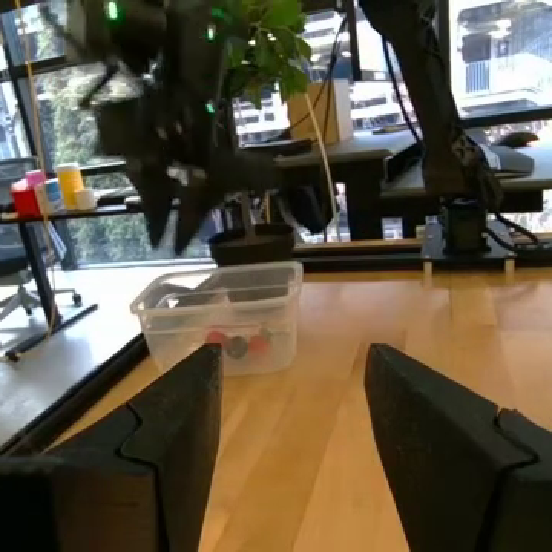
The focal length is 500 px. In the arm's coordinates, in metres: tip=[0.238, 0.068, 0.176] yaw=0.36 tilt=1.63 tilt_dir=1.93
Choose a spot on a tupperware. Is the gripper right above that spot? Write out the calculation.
Tupperware: pixel (216, 313)
Where the gripper would land: below the image
Error right in the image ~ -0.059 m
Error up in the image ~ 0.320 m
Image right, in the arm's axes = (cos(yaw), sin(yaw)) = (cos(0.36), sin(0.36)) = (0.936, 0.352)
Image up, in the arm's axes = (-sin(yaw), cos(yaw)) = (-0.352, 0.936)
Move = error right * image right + error up * image up = -0.059 * (0.936, 0.352) + 0.320 * (-0.352, 0.936) = (-0.168, 0.279) m
Target = tip + move = (0.238, 0.068) + (-0.168, 0.279) = (0.070, 0.347) m
Length of the move = sqrt((-0.168)**2 + 0.279**2) = 0.326 m
Lined up (within 0.02 m)? 0.326 >= 0.02, so no
